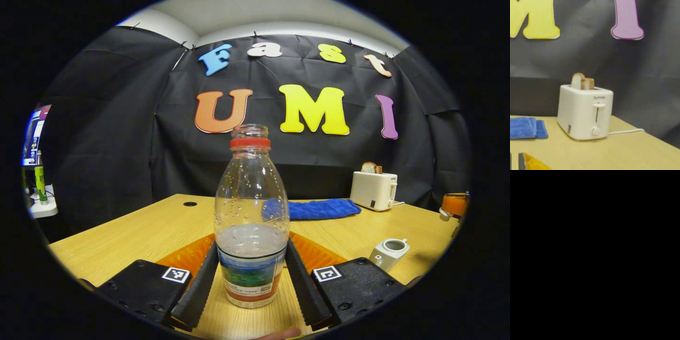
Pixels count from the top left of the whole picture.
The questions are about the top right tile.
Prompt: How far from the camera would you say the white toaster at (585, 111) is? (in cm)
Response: Roughly 51.8cm.

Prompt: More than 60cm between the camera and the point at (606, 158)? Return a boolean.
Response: False

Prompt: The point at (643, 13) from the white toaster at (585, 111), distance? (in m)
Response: Roughly 0.556m.

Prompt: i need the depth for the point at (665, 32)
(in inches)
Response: Roughly 30.6in.

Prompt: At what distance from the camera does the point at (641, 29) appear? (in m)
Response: Roughly 0.751m.

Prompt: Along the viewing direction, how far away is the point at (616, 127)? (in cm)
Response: Roughly 69.2cm.

